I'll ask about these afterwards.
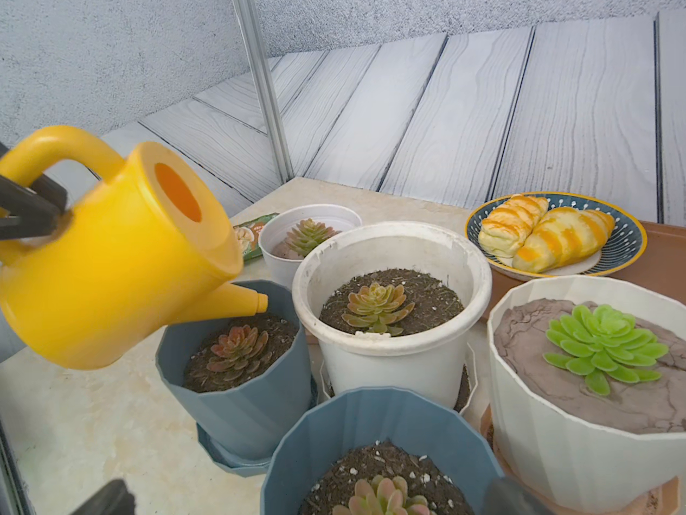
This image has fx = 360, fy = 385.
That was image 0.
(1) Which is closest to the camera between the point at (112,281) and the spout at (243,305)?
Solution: the point at (112,281)
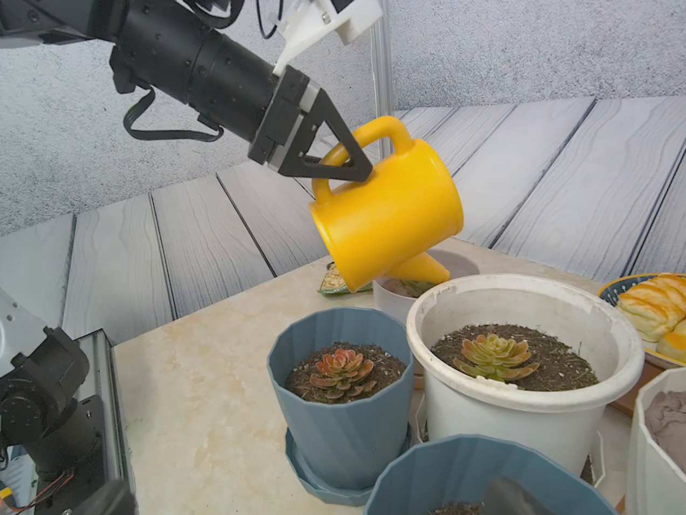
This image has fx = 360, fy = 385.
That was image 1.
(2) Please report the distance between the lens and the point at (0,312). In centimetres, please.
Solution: 32.9 centimeters
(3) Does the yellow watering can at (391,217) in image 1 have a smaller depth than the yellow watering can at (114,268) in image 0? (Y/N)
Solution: N
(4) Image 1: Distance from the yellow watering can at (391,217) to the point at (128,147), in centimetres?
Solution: 69.6 centimeters
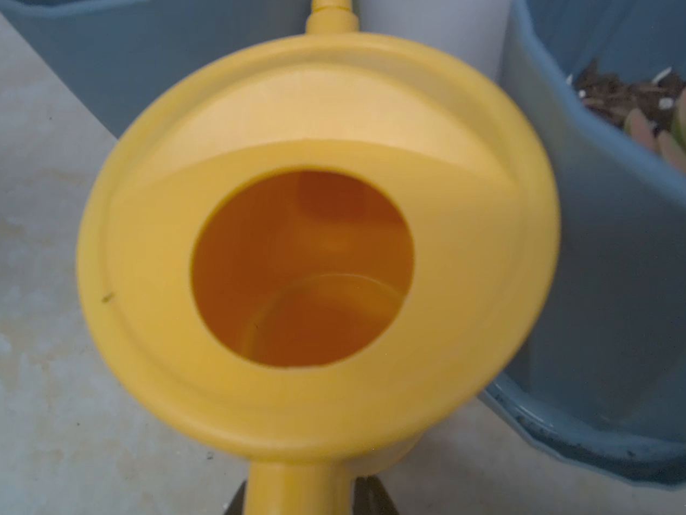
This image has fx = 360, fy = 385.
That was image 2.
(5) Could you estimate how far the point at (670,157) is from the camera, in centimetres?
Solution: 10.4 centimeters
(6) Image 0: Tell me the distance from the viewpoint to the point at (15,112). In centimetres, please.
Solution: 52.9 centimeters
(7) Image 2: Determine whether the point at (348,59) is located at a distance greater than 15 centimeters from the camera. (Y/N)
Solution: N
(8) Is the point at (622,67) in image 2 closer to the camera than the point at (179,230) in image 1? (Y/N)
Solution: Y
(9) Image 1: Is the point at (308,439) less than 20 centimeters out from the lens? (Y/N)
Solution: N
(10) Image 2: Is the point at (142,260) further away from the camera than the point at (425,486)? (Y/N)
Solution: N
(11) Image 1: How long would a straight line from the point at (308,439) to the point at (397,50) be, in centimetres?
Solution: 84.0 centimeters
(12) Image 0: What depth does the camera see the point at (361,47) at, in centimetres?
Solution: 69.4 centimeters
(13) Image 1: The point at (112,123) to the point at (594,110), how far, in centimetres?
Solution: 86.6 centimeters
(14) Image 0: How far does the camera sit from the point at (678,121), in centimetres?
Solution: 46.5 centimeters
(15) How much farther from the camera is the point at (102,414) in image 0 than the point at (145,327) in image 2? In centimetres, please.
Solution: 34.7 centimeters
